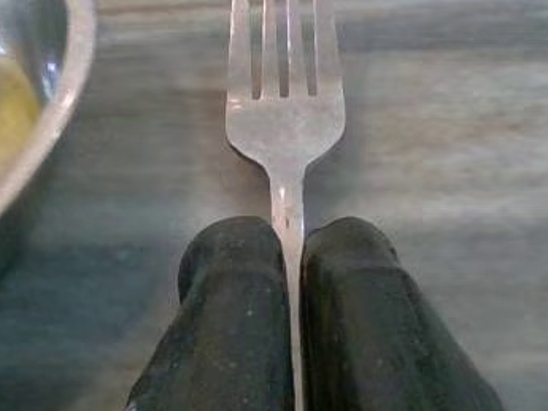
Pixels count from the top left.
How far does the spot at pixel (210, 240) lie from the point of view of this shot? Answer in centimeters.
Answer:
9.9 centimetres
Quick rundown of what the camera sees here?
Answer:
Two black gripper fingers are on either side of a metal fork's handle, with the tines pointing away from the gripper. The surface below is greyish with a wood-grain look. Part of a shiny metal bowl with something yellow in it shows at the left edge.
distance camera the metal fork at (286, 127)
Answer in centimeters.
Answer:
13.0 centimetres
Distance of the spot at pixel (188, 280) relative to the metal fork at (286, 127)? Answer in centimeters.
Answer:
4.4 centimetres
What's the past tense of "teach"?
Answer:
Taught
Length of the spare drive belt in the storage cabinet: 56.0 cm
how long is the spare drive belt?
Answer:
56.0 cm
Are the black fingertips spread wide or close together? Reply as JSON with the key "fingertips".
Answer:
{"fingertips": "close together"}
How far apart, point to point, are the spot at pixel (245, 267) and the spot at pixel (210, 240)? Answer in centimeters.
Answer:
1.4 centimetres
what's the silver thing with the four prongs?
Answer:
It's a fork.
